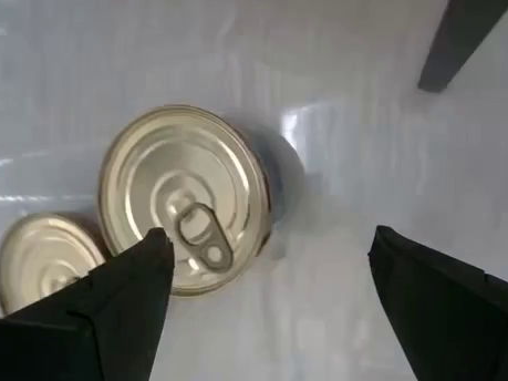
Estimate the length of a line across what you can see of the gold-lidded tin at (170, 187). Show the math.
Real size ≈ 8.3 cm
Opposite edges: (110, 147), (259, 248)
Apparent size = √((259 - 110)² + (248 - 147)²) = 180 px
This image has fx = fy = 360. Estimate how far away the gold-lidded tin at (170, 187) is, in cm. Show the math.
Depth = focal length × real size / apparent size = 360 × 8.3 / 180 = 16.6 cm
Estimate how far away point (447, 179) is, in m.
0.16
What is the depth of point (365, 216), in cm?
17.7
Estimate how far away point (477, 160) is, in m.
0.16
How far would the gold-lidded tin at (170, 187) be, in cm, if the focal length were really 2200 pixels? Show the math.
Depth = focal length × real size / apparent size = 2200 × 8.3 / 180 = 101.4 cm
